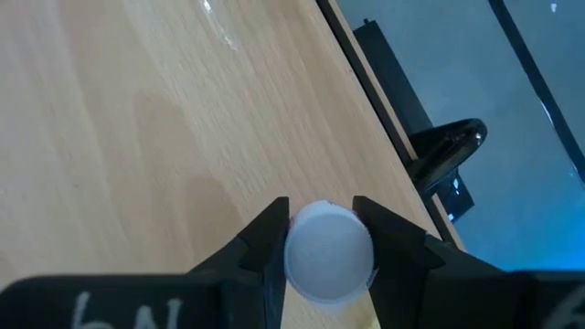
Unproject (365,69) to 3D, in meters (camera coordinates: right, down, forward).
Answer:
(0.049, -0.062, 0.196)

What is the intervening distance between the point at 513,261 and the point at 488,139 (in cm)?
53.4

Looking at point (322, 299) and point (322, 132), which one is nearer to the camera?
point (322, 299)

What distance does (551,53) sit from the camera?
1.34 m

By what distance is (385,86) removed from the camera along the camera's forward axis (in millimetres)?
607

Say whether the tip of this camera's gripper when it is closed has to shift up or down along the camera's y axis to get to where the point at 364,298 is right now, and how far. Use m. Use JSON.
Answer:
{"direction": "down", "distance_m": 0.053}

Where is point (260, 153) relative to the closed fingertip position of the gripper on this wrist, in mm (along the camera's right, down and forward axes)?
(-26, -23, 43)

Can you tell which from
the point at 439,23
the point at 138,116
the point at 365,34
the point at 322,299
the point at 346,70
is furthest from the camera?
the point at 439,23

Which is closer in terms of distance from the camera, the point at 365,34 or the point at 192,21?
the point at 192,21

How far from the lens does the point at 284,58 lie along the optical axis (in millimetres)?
158

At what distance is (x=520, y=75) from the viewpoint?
4.272 ft

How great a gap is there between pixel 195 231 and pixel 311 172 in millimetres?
65

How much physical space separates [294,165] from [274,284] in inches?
3.36

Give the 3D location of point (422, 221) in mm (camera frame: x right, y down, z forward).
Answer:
(74, 33, 168)

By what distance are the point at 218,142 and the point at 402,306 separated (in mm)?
110

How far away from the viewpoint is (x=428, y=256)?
67 mm

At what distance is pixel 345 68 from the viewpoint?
0.537 feet

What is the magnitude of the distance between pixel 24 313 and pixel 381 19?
133.4 centimetres

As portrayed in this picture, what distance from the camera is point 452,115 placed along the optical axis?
48.02 inches

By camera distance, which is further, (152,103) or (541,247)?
(541,247)

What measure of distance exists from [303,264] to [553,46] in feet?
5.98

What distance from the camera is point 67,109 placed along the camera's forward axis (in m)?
0.14

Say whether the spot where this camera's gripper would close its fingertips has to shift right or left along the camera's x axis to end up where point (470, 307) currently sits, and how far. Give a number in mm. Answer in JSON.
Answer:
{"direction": "right", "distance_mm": 18}

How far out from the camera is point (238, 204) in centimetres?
14.9

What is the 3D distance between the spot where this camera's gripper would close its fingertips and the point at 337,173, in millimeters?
54

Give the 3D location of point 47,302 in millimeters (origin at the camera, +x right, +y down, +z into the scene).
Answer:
(-29, 17, 36)

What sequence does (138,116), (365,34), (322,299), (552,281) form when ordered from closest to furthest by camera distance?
(552,281) → (322,299) → (138,116) → (365,34)
